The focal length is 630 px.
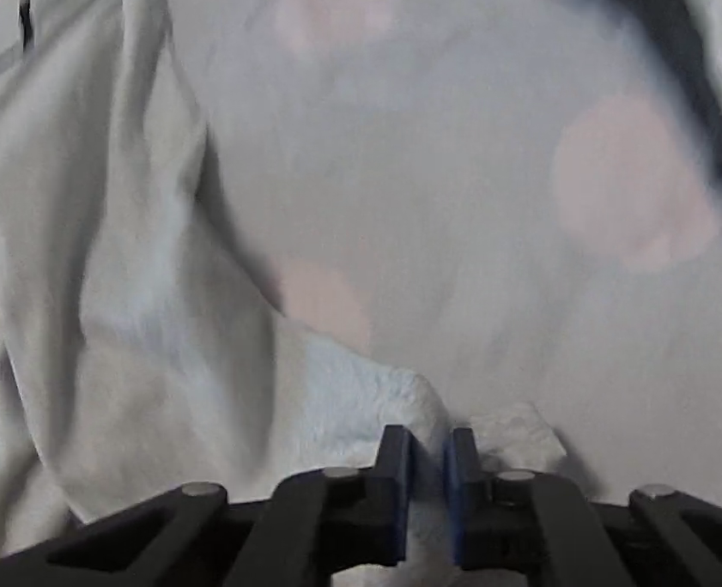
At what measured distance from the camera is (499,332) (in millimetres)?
210

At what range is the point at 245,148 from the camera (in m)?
0.281

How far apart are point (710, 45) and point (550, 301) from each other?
12.0 centimetres

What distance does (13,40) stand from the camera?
421 mm

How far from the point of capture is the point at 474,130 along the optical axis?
24.4 cm

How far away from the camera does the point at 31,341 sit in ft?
0.820

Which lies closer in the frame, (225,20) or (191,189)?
(191,189)

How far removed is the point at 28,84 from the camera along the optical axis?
1.245 feet

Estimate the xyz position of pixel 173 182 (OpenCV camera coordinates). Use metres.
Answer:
(-0.085, -0.049, 0.277)

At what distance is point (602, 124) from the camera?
0.741ft

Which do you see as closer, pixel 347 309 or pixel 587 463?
pixel 587 463

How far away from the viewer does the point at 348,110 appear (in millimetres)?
269

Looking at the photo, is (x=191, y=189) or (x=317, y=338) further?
(x=191, y=189)

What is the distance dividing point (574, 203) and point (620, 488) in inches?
3.98

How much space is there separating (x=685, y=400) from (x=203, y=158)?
0.742ft

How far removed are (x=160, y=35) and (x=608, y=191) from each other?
0.886 feet

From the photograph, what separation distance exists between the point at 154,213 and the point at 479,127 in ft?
0.478

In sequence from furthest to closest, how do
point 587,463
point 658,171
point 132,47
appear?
point 132,47 → point 658,171 → point 587,463

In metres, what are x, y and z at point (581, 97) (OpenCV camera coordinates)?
(0.086, -0.078, 0.234)

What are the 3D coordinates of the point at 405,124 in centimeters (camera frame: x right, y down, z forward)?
(1.8, -6.9, 25.6)

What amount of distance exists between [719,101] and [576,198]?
0.220 ft

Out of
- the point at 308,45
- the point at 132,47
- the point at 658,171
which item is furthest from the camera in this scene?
the point at 132,47

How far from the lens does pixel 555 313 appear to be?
8.11 inches
